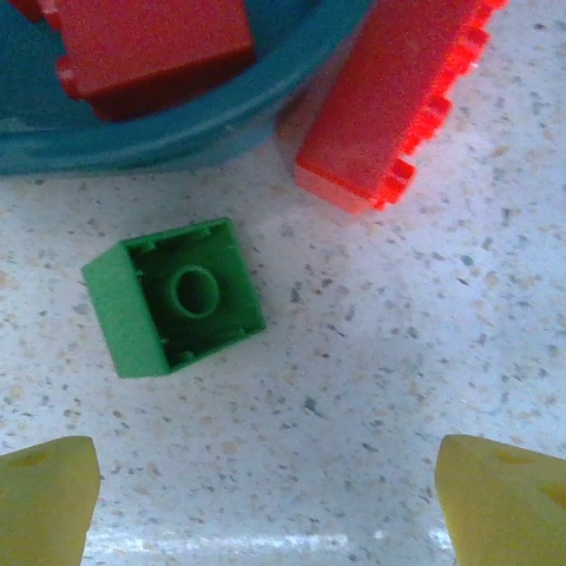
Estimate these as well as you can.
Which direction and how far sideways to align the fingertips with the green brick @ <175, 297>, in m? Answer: left 0.021 m
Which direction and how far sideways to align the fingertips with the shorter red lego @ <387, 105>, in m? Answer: right 0.025 m
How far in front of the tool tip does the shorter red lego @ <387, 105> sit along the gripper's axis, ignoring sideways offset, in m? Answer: about 0.034 m
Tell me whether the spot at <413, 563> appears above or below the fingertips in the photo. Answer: below
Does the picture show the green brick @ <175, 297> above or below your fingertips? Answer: above
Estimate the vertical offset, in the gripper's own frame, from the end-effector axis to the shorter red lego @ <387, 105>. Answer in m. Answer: up 0.064 m
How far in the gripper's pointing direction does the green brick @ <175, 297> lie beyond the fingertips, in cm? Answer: about 2.8 cm
